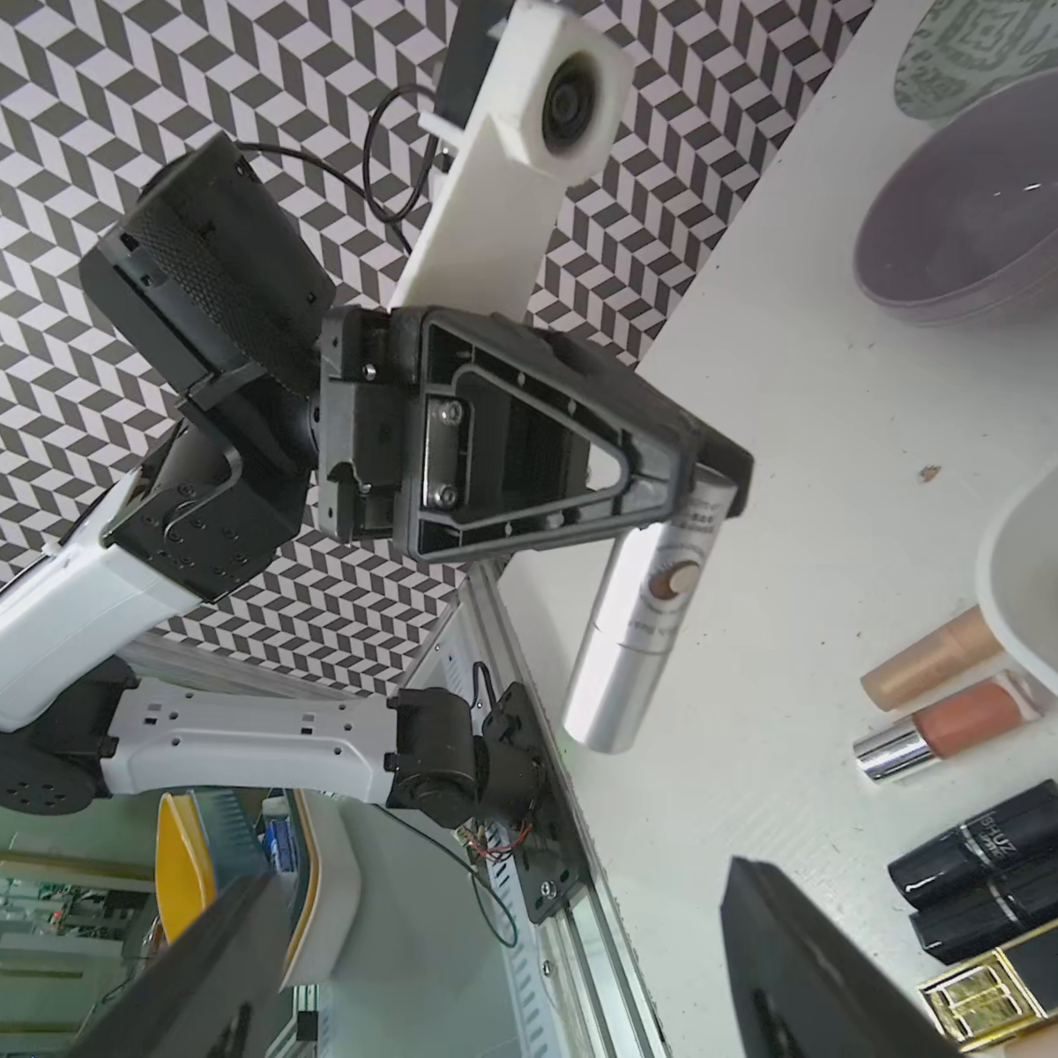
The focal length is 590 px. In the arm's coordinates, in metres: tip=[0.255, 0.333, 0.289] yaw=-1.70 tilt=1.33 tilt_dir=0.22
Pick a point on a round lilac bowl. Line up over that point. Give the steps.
Round lilac bowl: at (994, 211)
Where the gripper would land: (1048, 994)
Gap right in the picture ≈ 0.141 m, ignoring height (the point only appears left of the landing spot because of the viewpoint)
Gap up in the picture ≈ 0.324 m
Picture right, in the arm's axes = (cos(yaw), sin(yaw)) = (cos(-1.70), sin(-1.70)) = (-0.129, -0.992)
Picture up, in the arm's axes = (-sin(yaw), cos(yaw)) = (0.992, -0.129)
Move = gap right × picture right + gap up × picture up = 0.141 × (-0.129, -0.992) + 0.324 × (0.992, -0.129) = (0.303, -0.182) m
New position = tip + move = (0.255, 0.333) + (0.303, -0.182) = (0.558, 0.151) m
Distance to move = √(0.303² + (-0.182)²) = 0.353 m
Lined up before moving (within 0.02 m)? 0.353 ≥ 0.02, so no
